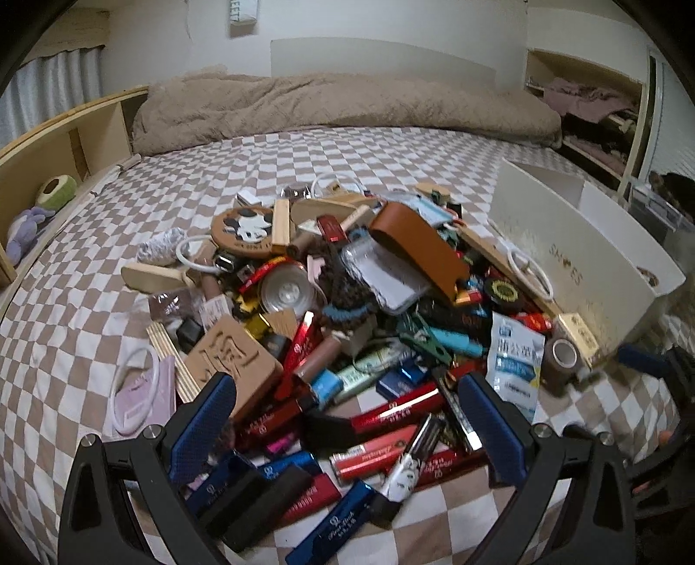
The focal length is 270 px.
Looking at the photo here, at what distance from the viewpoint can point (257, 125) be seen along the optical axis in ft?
2.514

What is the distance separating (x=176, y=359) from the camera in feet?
0.617

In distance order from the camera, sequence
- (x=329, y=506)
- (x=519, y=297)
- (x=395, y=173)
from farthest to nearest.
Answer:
(x=395, y=173) → (x=519, y=297) → (x=329, y=506)

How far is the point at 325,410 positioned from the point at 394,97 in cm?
103.7

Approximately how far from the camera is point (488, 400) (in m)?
0.084

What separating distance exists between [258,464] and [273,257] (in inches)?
7.68

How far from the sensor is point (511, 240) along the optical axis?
1.165 ft

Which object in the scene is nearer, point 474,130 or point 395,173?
point 395,173

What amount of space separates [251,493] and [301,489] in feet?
0.110

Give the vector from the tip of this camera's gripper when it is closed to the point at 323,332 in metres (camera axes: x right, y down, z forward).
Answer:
(-0.017, -0.005, 0.097)

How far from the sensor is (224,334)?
0.210m

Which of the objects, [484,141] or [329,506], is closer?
[329,506]

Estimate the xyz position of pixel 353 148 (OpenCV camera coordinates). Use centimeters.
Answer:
(2.4, -39.7, 63.8)

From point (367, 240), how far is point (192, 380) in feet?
0.631

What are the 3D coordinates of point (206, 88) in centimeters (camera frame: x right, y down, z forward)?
(-51.9, -78.4, 67.6)

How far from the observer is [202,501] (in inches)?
4.85

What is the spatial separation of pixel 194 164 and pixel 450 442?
0.839 meters

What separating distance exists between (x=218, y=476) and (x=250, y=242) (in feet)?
0.738

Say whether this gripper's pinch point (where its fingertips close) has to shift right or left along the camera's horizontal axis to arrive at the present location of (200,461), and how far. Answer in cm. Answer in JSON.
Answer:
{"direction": "left", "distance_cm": 5.0}

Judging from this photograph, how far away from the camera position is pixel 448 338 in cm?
22.8

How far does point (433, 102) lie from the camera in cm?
78.1

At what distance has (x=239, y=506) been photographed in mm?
124

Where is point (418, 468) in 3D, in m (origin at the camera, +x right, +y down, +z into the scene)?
(0.049, 0.114, 0.147)

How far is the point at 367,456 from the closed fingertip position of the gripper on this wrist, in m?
0.083

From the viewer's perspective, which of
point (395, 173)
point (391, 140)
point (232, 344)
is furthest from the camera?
point (391, 140)

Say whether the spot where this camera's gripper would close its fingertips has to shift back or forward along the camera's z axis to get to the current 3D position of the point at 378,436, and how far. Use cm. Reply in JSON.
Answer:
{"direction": "forward", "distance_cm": 4.7}
